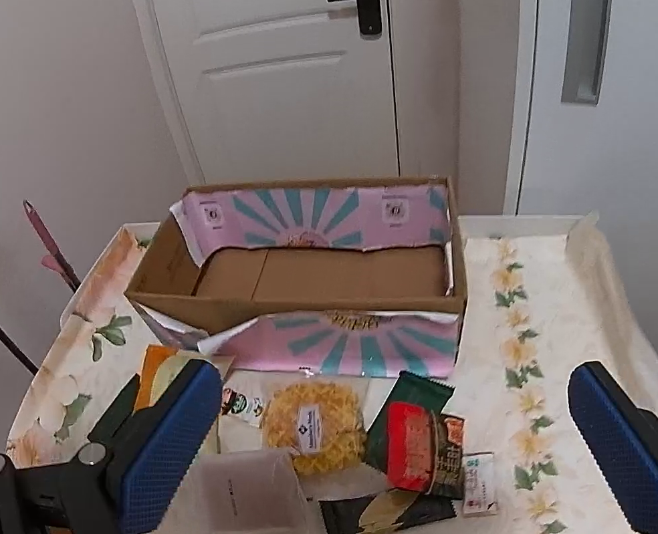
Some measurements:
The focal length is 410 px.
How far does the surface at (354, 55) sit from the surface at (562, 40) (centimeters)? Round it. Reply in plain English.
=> Around 89 cm, point to point.
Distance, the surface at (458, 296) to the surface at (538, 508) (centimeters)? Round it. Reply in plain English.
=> Around 19 cm.
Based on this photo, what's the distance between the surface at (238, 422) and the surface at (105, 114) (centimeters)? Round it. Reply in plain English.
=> Somewhere around 108 cm.
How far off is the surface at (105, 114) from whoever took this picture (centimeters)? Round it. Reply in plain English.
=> Depth: 104 cm.
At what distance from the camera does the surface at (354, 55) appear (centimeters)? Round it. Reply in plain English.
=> I'd say 110 cm.
